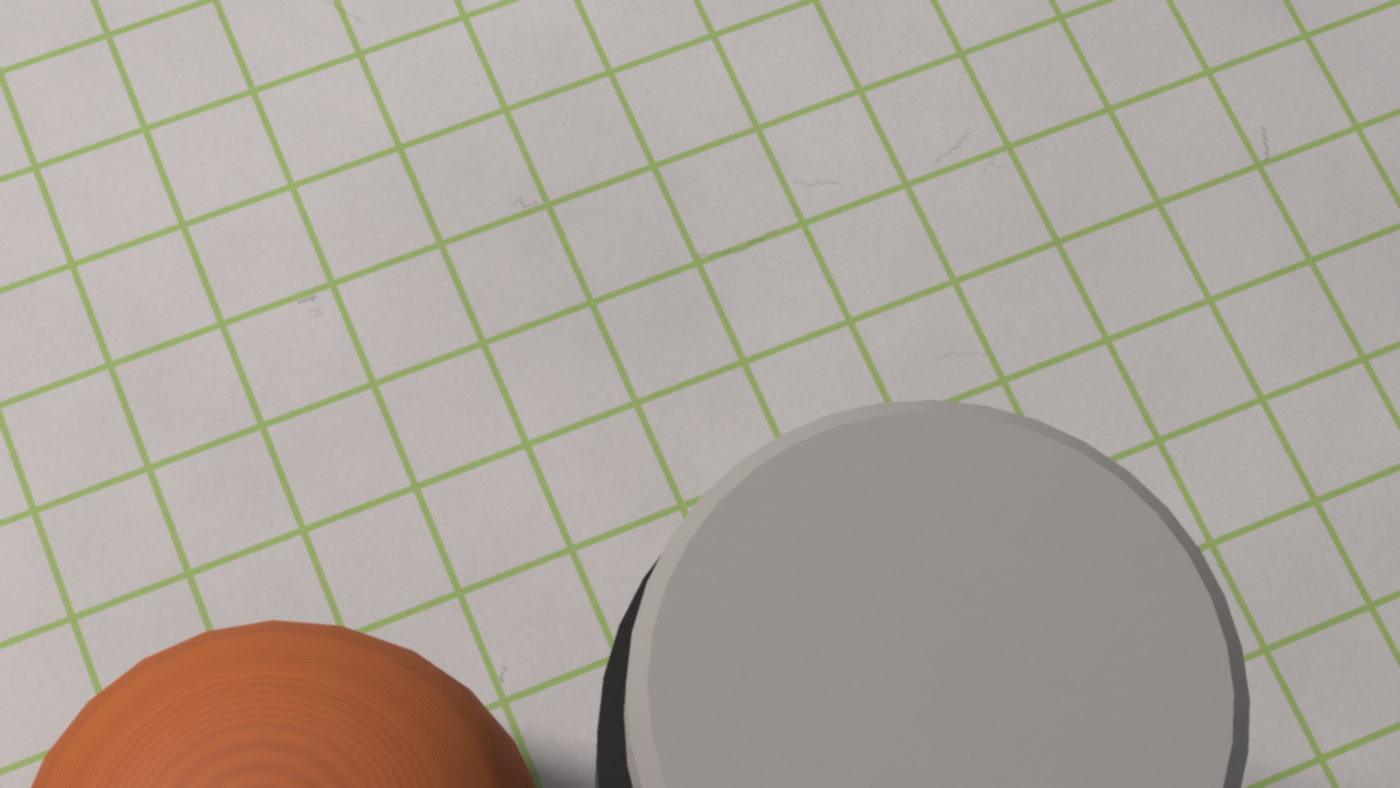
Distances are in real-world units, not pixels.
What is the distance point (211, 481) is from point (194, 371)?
0.017m

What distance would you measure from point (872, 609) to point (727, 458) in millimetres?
139

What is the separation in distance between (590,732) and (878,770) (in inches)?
5.23

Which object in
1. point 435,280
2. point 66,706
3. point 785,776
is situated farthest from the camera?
point 435,280

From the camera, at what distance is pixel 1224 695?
0.872 ft

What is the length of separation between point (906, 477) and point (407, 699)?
89mm

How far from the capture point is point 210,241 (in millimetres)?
415

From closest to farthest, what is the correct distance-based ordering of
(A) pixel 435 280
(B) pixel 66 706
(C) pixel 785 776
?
(C) pixel 785 776
(B) pixel 66 706
(A) pixel 435 280

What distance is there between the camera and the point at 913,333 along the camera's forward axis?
0.414 m

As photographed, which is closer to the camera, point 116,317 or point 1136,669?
point 1136,669

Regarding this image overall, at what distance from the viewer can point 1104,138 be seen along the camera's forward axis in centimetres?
42.7

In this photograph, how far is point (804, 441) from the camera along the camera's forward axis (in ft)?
0.897

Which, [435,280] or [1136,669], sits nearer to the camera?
[1136,669]

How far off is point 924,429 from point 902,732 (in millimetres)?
31

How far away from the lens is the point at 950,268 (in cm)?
41.8

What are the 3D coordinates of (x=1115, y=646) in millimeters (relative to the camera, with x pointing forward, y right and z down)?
(267, 40, 24)

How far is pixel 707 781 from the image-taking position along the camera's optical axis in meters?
0.261

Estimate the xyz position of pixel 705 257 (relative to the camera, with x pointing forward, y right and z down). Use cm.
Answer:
(41.7, 0.1, -2.1)

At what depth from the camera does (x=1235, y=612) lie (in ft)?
1.314

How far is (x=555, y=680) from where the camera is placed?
39.3 cm

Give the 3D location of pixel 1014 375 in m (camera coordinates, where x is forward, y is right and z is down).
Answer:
(0.412, 0.047, -0.003)

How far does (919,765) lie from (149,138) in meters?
0.203

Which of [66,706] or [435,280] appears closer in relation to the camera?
[66,706]
